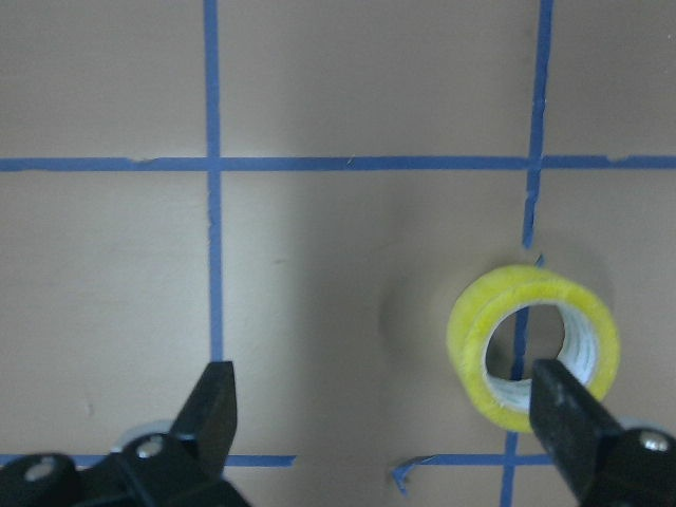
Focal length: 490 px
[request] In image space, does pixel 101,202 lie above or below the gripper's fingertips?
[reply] In the image, pixel 101,202 is above the gripper's fingertips.
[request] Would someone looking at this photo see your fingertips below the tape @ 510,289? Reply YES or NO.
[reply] YES.
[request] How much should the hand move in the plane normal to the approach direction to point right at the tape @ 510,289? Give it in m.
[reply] You'd move 0.096 m right and 0.023 m down.
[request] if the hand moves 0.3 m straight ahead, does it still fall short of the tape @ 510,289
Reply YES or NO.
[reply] NO
